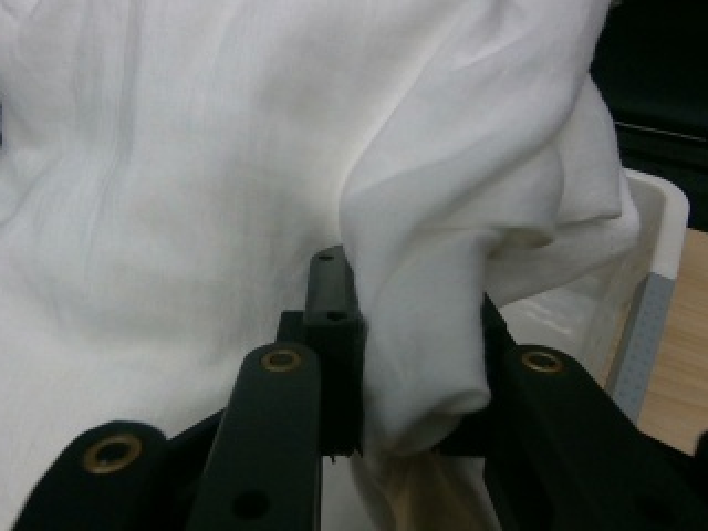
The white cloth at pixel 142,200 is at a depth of 0.114 m.
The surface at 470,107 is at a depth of 0.083 m.
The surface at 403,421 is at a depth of 0.073 m.
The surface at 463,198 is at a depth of 0.079 m.
